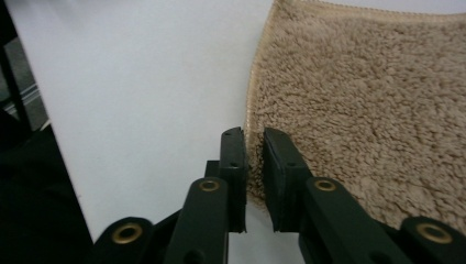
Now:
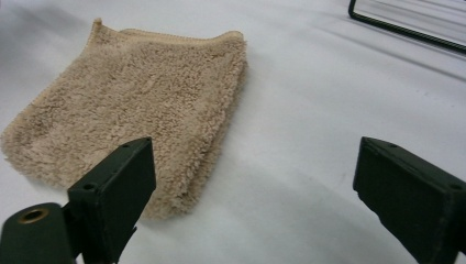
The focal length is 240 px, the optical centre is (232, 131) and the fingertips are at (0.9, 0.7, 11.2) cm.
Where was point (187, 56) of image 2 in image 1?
[434, 40]
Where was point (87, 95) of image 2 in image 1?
[310, 97]
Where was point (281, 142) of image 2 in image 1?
out of view
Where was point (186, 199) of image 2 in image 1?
out of view
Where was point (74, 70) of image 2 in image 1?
[275, 58]
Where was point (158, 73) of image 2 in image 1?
[398, 65]
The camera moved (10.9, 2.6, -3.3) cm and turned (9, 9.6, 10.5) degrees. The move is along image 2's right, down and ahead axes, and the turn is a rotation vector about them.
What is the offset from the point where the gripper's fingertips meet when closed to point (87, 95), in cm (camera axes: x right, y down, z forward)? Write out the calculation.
Same point in image 1: (310, 97)
Lens distortion: small
Corrected for the turn = (310, 97) rotated by (-9, -9.6, -10.5) degrees = (263, 126)
Disparity in x = 263 − 87 = 176 px
Pixels from centre = 263 − 232 = 31 px
Depth = (focal length × move right − pixels from centre × move ahead) ÷ disparity = (240 × 10.9 − 31 × (-3.3)) ÷ 176 = (2616 − (-102.3)) ÷ 176 = 2718.3 ÷ 176 = 15.4 cm
Right of the camera ≈ -9.4 cm
Down from the camera ≈ -2.4 cm
From the fingertips = (right, down, depth) − fingertips = (-9.4, -2.4, 15.4) − (0.9, 0.7, 11.2) = (-10.3, -3.1, 4.2) cm
Between the fingers? no
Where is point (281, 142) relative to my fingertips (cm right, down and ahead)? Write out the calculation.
Same point in image 1: out of view, so can't triangulate
Depth ≈ 14.3 cm
Right of the camera = (x − centre x) × depth ÷ focal length = (281 − 232) × 14.3 ÷ 240 = 2.9 cm
Down from the camera = (y − centre y) × depth ÷ focal length = (142 − 131) × 14.3 ÷ 240 = 0.7 cm
From the fingertips = (right, down, depth) − fingertips = (2.9, 0.7, 14.3) − (0.9, 0.7, 11.2) = (2.0, 0.0, 3.1) cm
Between the fingers? no
